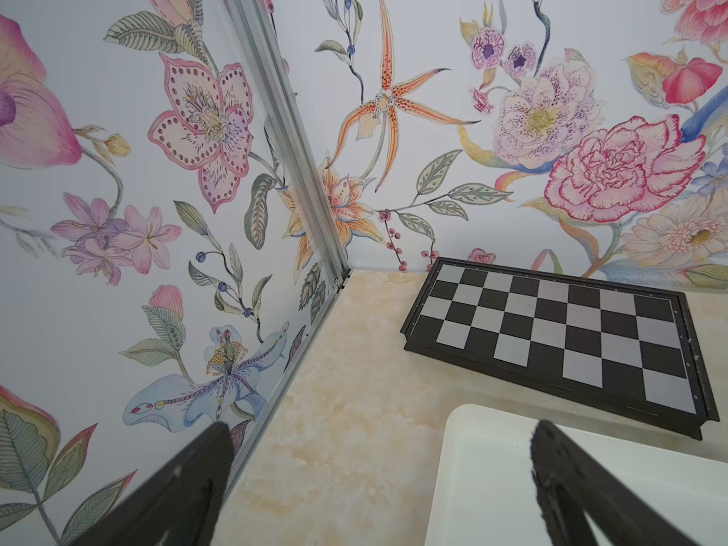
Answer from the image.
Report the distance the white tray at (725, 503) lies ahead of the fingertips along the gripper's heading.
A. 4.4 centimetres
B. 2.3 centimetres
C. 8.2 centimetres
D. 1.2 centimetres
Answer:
C
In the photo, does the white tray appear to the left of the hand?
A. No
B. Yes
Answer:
A
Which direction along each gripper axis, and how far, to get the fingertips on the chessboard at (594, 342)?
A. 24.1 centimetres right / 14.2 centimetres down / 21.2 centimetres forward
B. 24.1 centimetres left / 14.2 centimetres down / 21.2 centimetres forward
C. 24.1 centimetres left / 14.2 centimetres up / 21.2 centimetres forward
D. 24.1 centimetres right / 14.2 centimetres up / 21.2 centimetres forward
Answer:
A
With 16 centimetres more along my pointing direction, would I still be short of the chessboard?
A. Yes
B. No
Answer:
A
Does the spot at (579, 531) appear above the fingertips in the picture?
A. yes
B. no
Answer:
B
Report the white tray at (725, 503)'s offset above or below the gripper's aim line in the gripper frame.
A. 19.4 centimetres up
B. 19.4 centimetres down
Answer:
B
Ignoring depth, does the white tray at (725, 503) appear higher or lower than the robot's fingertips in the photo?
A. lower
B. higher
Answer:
A
